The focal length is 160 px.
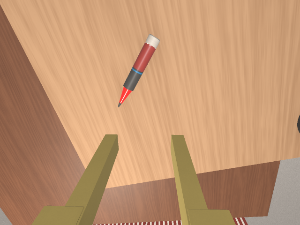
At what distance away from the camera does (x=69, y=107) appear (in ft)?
0.90

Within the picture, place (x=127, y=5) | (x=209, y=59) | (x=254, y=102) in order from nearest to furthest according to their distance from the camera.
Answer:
(x=127, y=5)
(x=209, y=59)
(x=254, y=102)

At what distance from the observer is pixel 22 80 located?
0.26m

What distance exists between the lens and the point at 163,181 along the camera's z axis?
1.106 ft

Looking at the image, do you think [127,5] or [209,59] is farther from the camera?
[209,59]

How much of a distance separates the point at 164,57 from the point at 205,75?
7.0 centimetres

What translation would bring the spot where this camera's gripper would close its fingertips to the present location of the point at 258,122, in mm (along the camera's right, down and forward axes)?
(192, -13, 108)

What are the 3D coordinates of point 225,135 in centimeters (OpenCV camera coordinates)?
(13.5, 4.1, 28.6)

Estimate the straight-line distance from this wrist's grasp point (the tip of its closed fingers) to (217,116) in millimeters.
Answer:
162

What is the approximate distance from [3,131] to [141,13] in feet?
1.07

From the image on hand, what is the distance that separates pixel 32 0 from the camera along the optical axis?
0.22 m

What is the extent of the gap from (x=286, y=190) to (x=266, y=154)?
1.76 m

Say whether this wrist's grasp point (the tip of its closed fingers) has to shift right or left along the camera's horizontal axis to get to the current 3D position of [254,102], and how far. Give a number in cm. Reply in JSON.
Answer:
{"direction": "right", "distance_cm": 17.5}

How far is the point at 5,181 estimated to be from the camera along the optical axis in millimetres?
354

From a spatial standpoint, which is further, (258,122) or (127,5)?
(258,122)

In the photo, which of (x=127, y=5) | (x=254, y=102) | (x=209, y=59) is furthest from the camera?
(x=254, y=102)

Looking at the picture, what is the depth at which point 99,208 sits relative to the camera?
37.8 cm

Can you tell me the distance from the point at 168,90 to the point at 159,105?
0.03 metres

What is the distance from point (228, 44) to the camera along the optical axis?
8.98 inches

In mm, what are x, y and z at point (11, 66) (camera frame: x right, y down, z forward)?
(-219, -73, 253)

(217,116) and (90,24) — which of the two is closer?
(90,24)

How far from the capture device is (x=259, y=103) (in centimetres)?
26.1

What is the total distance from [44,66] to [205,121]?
0.28 metres

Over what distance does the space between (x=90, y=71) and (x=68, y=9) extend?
8.4 centimetres

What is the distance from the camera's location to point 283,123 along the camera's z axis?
0.27 meters

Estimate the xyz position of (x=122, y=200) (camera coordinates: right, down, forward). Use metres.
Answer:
(-0.063, 0.200, 0.364)
